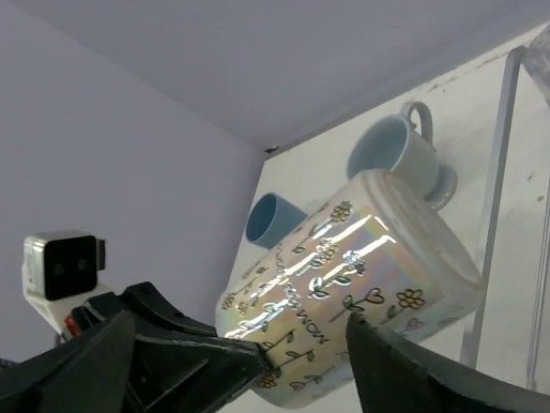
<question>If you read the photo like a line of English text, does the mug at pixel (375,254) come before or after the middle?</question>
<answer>After.</answer>
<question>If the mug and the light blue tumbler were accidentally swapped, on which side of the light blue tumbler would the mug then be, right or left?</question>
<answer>Left.</answer>
